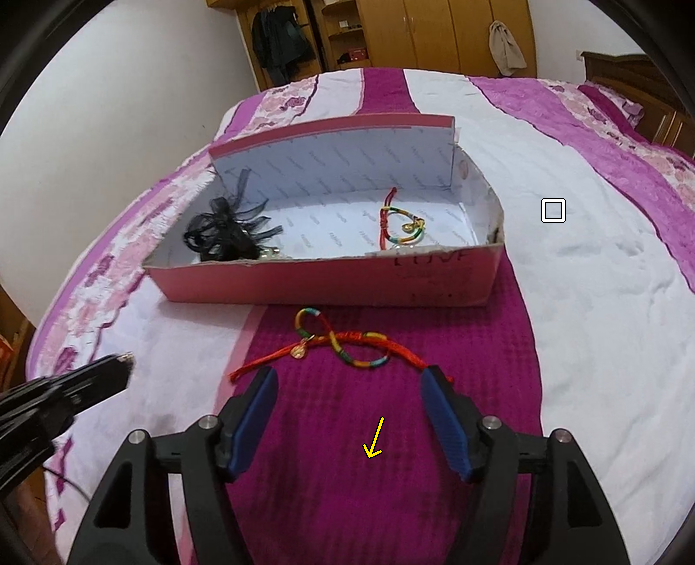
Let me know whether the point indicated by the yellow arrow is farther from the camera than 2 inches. Yes
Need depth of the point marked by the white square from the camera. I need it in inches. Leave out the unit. 8
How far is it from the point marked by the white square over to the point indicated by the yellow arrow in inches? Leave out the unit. 11
